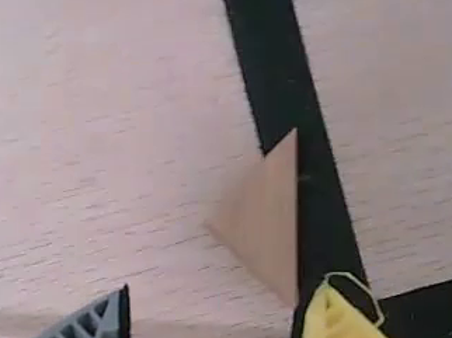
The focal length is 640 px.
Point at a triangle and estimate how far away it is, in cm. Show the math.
Location: (254, 220)
Edge pixels: (209, 218), (295, 218)
Span in the image = 295 - 209 = 86 px
Physical span ≈ 2.3 cm
Distance from the camera = focal length × physical span / span in the image = 640 × 2.3 / 86 = 17.1 cm
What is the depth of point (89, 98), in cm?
17.7
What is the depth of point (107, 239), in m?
0.174
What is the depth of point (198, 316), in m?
0.173
